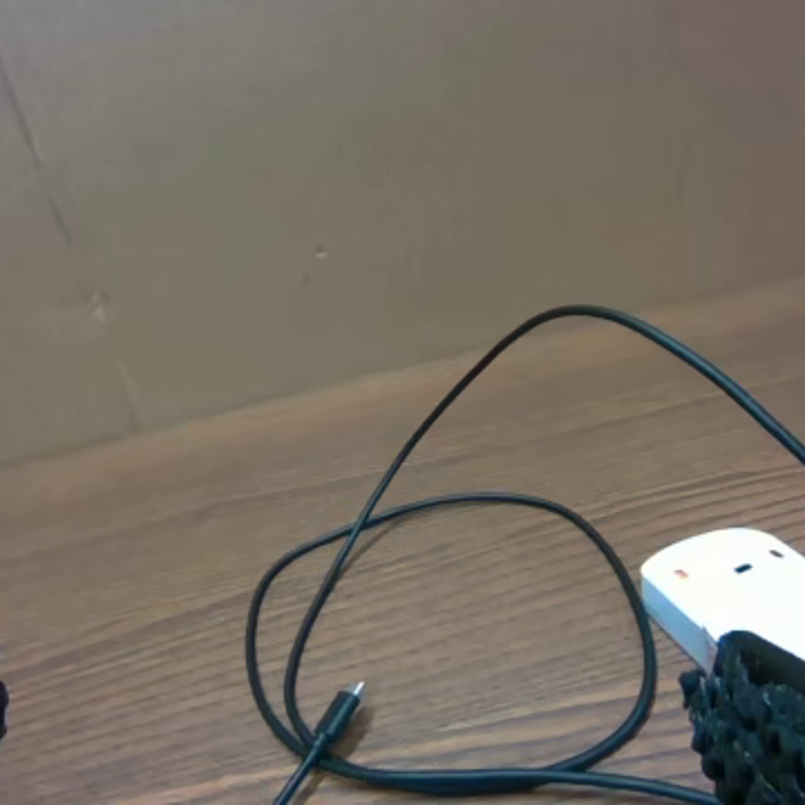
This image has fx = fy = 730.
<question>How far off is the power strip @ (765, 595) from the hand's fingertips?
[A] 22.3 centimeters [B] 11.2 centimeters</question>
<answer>A</answer>
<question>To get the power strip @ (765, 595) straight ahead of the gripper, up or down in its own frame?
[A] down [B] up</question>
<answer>A</answer>
